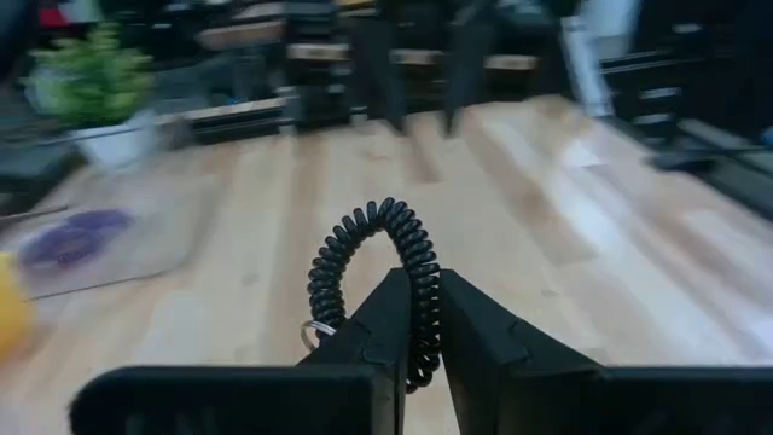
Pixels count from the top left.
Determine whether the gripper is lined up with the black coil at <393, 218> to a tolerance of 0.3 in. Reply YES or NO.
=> NO.
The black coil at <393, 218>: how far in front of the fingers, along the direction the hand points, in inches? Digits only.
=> 0.5
